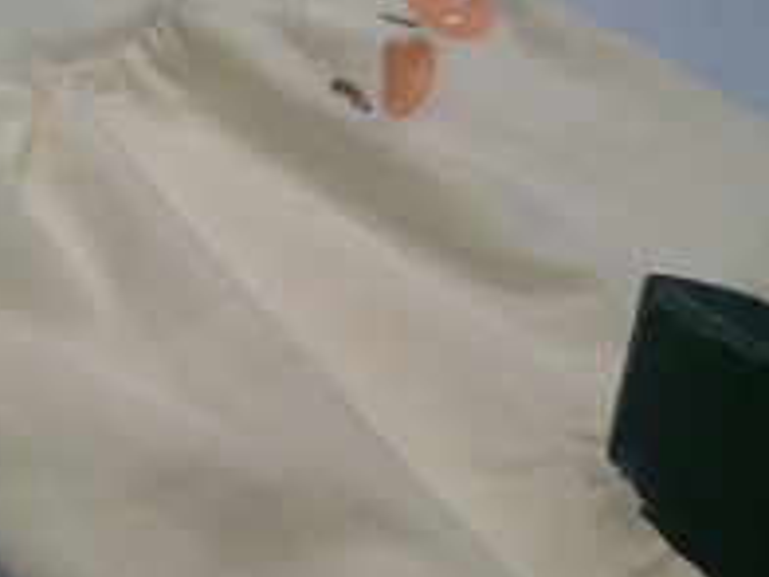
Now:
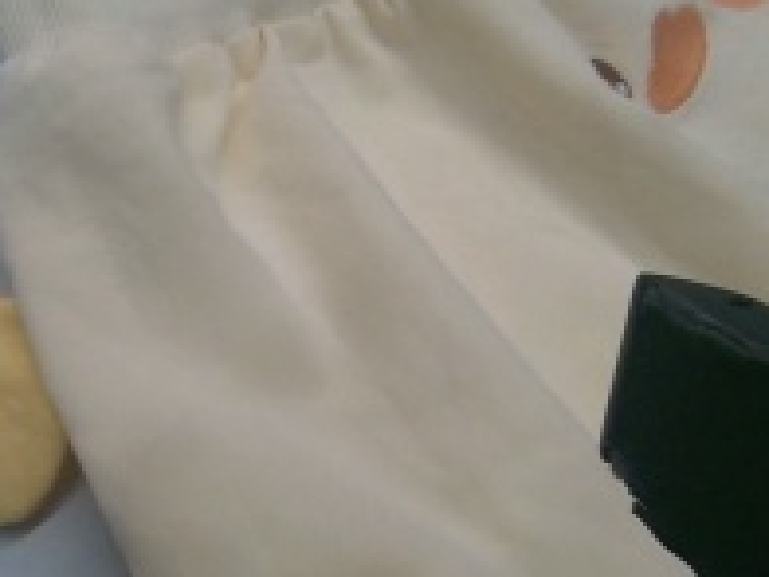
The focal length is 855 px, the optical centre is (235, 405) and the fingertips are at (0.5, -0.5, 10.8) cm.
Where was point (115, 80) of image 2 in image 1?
out of view
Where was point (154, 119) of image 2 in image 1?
out of view
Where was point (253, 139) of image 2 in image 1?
[48, 148]
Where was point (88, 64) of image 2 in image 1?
out of view
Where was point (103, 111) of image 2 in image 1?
out of view
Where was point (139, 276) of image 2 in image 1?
out of view
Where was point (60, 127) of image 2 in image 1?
out of view
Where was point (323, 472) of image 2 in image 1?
[85, 380]
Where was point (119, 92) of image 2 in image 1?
out of view
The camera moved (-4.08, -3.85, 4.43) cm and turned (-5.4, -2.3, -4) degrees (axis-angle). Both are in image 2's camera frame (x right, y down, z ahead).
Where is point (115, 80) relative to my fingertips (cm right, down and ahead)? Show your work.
In image 1: out of view, so can't triangulate
Depth by eye ~ 17.2 cm
Right of the camera = (x - centre x) * depth / focal length = (115 - 235) * 17.2 / 855 = -2.4 cm
Down from the camera = (y - centre y) * depth / focal length = (80 - 405) * 17.2 / 855 = -6.5 cm
Offset = (right, down, depth) - fingertips = (-2.4, -6.5, 17.2) - (0.5, -0.5, 10.8) = (-2.9, -6.0, 6.4) cm
Between the fingers? no
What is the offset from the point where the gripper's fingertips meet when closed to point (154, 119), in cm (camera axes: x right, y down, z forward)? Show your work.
In image 1: out of view, so can't triangulate
Depth by eye ~ 17.1 cm
Right of the camera = (x - centre x) * depth / focal length = (154 - 235) * 17.1 / 855 = -1.6 cm
Down from the camera = (y - centre y) * depth / focal length = (119 - 405) * 17.1 / 855 = -5.7 cm
Offset = (right, down, depth) - fingertips = (-1.6, -5.7, 17.1) - (0.5, -0.5, 10.8) = (-2.1, -5.2, 6.3) cm
Between the fingers? no
